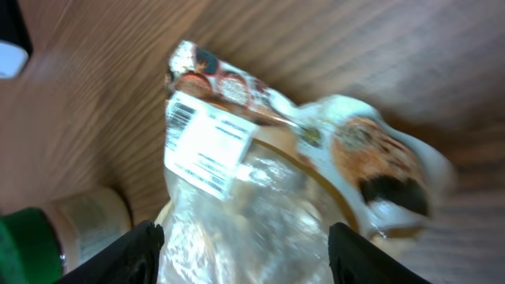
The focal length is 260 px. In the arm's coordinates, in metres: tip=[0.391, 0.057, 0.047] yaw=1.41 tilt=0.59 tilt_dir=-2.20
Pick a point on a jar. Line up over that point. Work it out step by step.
Jar: at (55, 233)
Spot straight below the gripper: (277, 210)
Offset right in the picture ≈ -0.175 m
Offset up in the picture ≈ -0.054 m
Picture right, in the arm's axes = (cos(yaw), sin(yaw)) = (cos(1.41), sin(1.41)) = (0.160, 0.987)
Picture up, in the arm's axes = (-sin(yaw), cos(yaw)) = (-0.987, 0.160)
Move = offset right × picture right + offset up × picture up = -0.175 × (0.160, 0.987) + (-0.054) × (-0.987, 0.160) = (0.025, -0.181) m
New position = tip + move = (0.391, 0.057) + (0.025, -0.181) = (0.416, -0.124) m
Distance to move = √(0.025² + (-0.181)²) = 0.183 m
Lined up before the move (within 0.02 m)? 0.183 ≥ 0.02, so no
